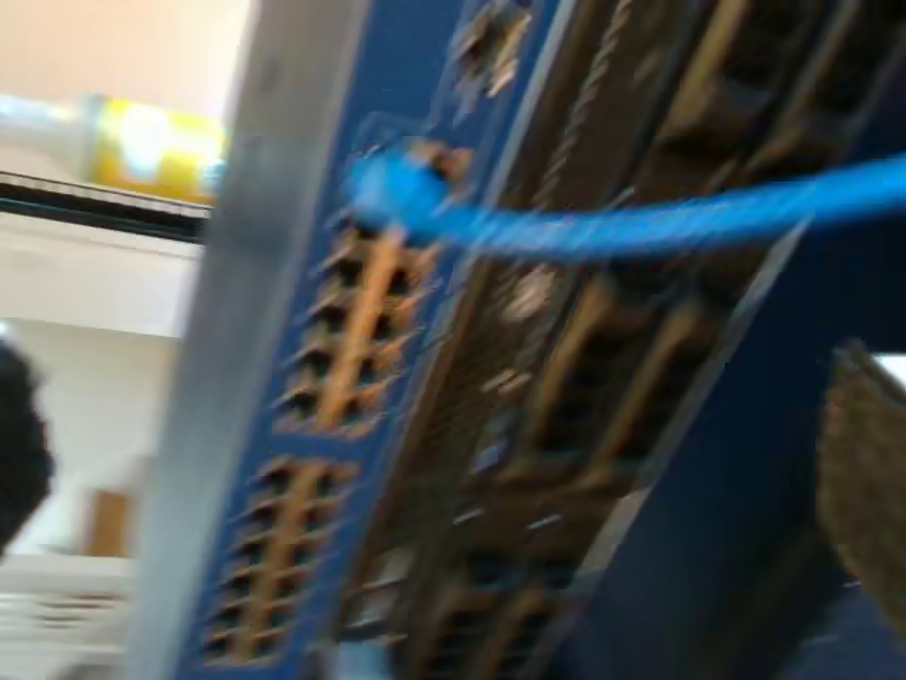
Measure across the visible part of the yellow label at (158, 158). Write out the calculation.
Physical span ~ 6.3 cm
Edges: (151, 193), (168, 111)
Apparent span = sqrt((168 - 151)**2 + (193 - 111)**2) = 84 px
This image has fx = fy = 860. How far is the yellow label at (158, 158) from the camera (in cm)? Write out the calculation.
Depth = focal length * physical span / apparent span = 860 * 6.3 / 84 = 64.5 cm
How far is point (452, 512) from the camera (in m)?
0.269
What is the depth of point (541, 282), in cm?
23.4
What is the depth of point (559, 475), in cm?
27.0
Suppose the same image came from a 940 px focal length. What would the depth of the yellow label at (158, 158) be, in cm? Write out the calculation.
Depth = focal length * physical span / apparent span = 940 * 6.3 / 84 = 70.5 cm
